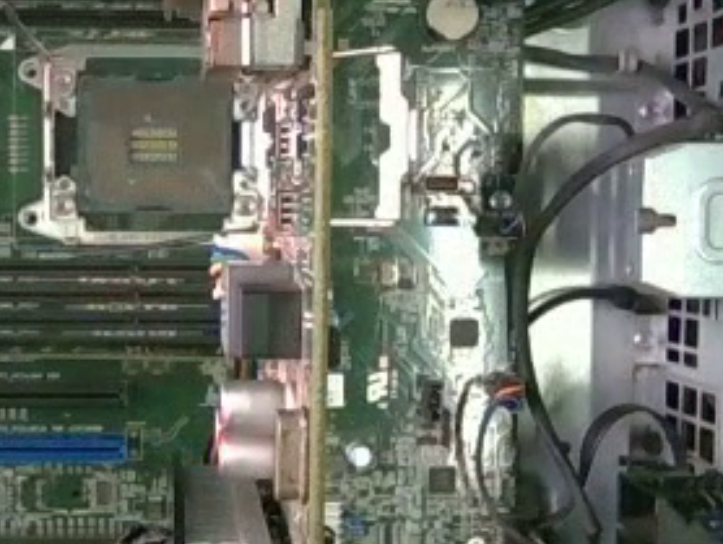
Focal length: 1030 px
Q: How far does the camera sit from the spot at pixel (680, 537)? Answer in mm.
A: 358
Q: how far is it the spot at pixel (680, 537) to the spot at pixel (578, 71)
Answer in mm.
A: 182
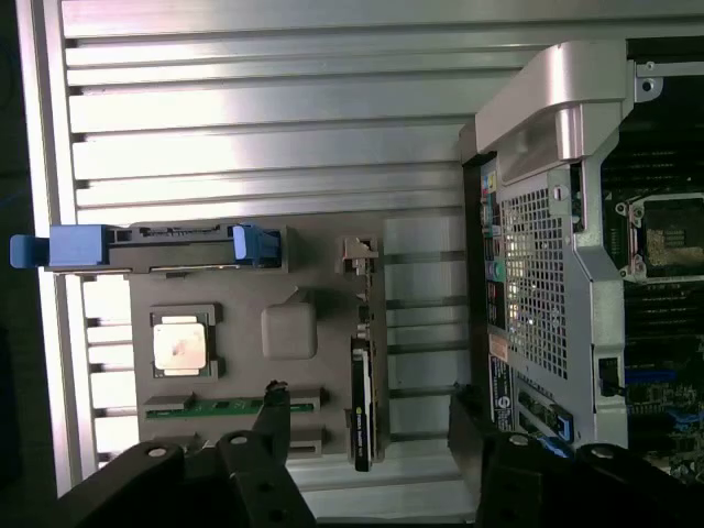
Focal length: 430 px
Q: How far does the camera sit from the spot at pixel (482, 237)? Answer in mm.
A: 363
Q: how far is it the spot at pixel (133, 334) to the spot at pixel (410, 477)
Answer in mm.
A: 274
